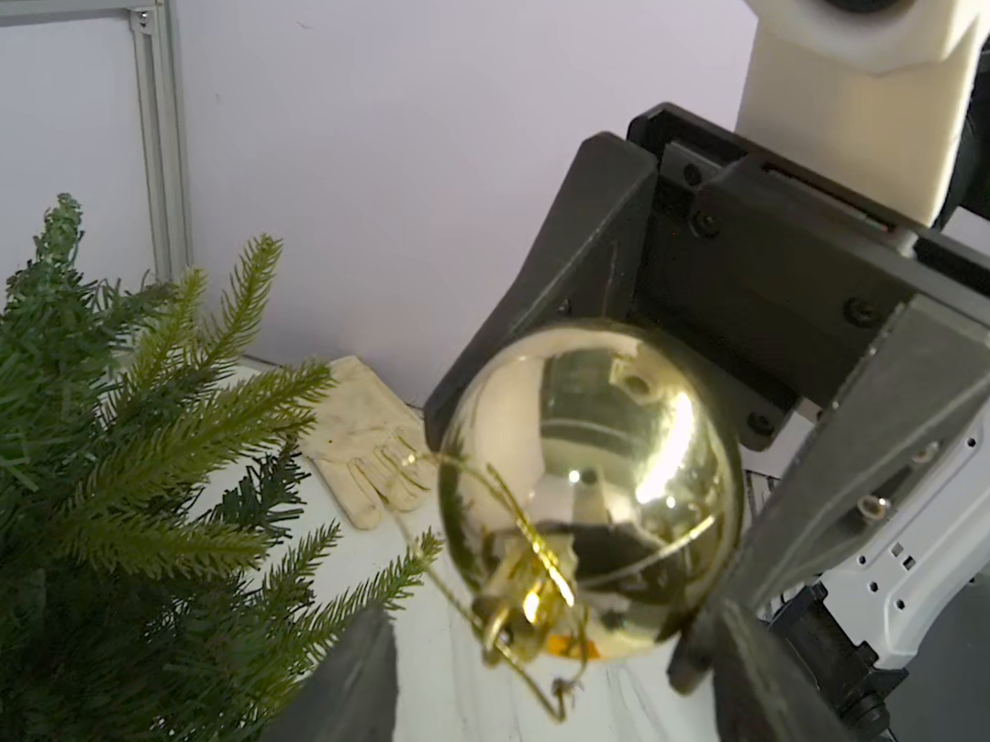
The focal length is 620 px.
Operator: I'm about to grab the mirrored gold bauble. How wide is it?
Robot: 2.0 inches.
